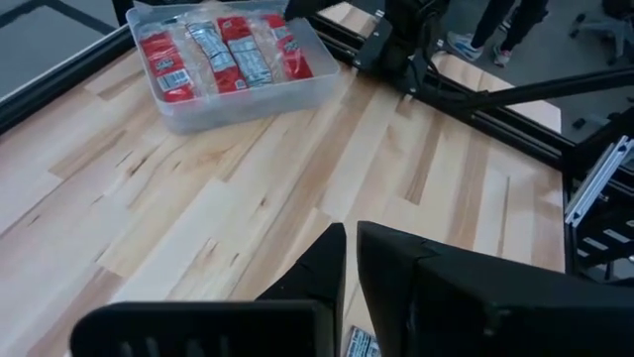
Q1. How far from the camera would you say pixel (547, 227) is (centimeters)? Tell me briefly.
A1. Pixel (547, 227) sits about 53.2 cm away.

Q2. From the camera, how far is pixel (87, 291) (centimeters)? Tell me briefly.
A2. Depth: 31.5 cm.

Q3. Let me know the depth of pixel (252, 151). (Unit: centimeters) Tell me briefly.
A3. It's roughly 46.5 cm from the lens.

Q4. I need to know: is pixel (221, 141) over 88 cm from the camera?
A4. No.

Q5. What's the depth of pixel (16, 192) in this frame (centimeters)? Tell me briefly.
A5. 35.2 cm.

Q6. Along the viewing direction, how far away is pixel (487, 238) (centimeters)? Tell me briefly.
A6. Its depth is about 48.6 cm.

Q7. What depth does the camera see pixel (389, 164) at (centimeters)? Tell me briefly.
A7. About 51.9 cm.

